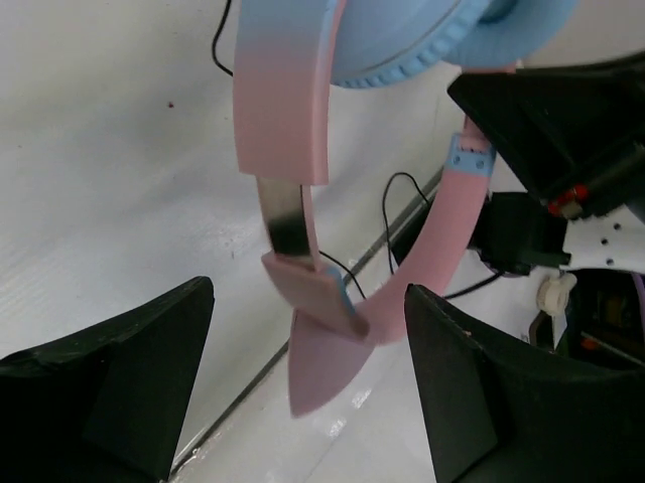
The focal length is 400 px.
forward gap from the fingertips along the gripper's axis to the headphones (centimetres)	2.8
